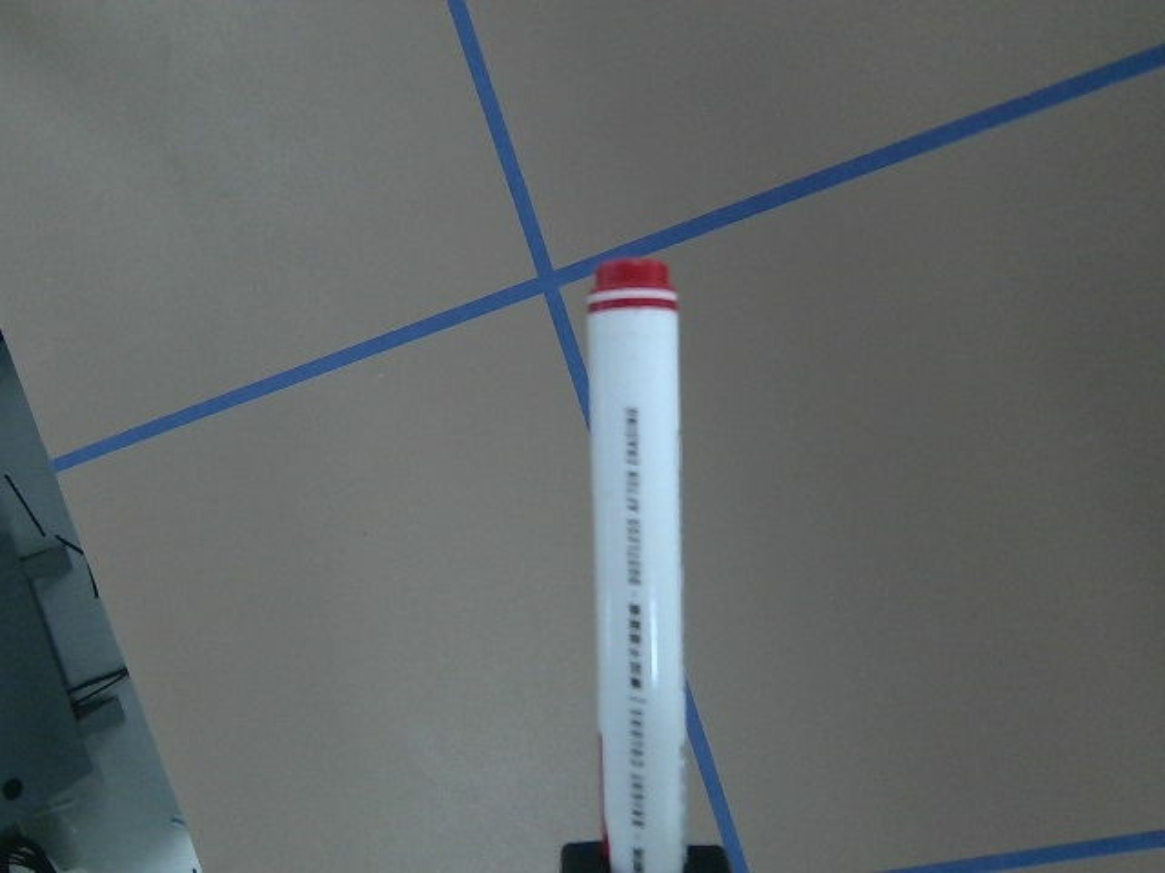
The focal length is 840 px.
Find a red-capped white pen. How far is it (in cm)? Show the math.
Pixel: (634, 582)
Edge pixels: (596, 566), (681, 565)
Apparent size = sqrt((681 - 596)^2 + (566 - 565)^2) = 85 px
Actual size: about 1.3 cm
Depth = focal length * actual size / apparent size = 840 * 1.3 / 85 = 12.8 cm
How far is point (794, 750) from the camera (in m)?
0.50
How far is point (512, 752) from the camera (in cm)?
55.1
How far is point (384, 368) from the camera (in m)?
0.54
